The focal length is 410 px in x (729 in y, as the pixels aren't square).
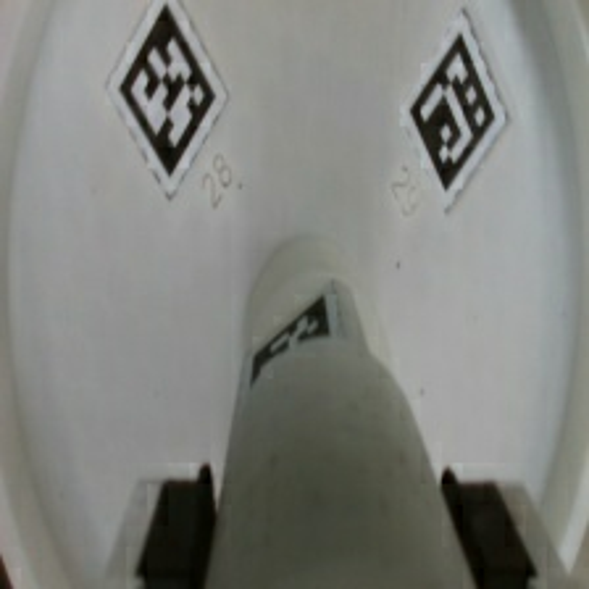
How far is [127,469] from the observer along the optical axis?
14.0 centimetres

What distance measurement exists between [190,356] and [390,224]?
70 mm

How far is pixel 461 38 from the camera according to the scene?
130 mm

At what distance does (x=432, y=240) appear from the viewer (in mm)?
139

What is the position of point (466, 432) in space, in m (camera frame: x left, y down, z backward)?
(-0.060, 0.029, -0.150)

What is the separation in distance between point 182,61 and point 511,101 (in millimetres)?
103

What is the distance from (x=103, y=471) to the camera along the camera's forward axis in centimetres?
14.0

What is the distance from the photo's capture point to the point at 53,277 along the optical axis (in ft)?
0.424

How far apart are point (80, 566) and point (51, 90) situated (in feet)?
0.291

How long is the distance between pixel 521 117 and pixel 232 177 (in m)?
0.093

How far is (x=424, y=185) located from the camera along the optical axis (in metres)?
0.136

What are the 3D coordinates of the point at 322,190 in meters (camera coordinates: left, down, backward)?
(-0.008, -0.018, -0.133)

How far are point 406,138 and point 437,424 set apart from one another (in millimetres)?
59

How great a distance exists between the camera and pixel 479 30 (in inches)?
5.10

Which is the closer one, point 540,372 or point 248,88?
point 248,88

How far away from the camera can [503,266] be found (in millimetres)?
142

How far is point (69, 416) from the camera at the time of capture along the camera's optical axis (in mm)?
136

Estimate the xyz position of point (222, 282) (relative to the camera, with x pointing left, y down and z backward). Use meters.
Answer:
(0.025, -0.001, -0.134)
